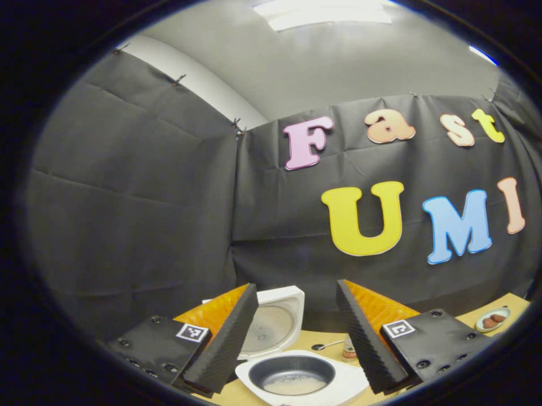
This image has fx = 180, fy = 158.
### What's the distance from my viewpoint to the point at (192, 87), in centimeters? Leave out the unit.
138.3

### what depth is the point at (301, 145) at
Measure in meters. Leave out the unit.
0.932

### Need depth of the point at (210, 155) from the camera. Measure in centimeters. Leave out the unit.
95.9

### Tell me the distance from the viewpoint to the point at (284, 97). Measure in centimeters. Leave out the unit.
213.0

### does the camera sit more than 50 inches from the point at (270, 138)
no

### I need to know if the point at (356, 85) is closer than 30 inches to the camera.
no

